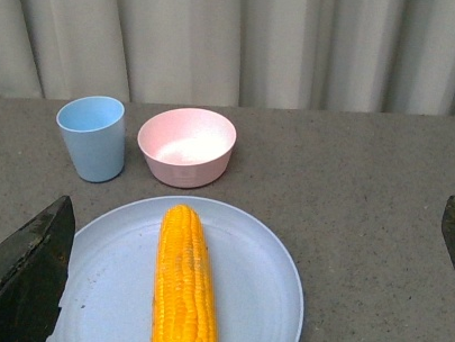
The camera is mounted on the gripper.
In the end effector frame, what up/down move lines me up with the corn?
=> 9.0 inches down
The gripper must shift which way to line up with the corn, left or right?
=> left
How far does the arm still need to advance before the fingertips are even with the corn?
=> 5.6 inches
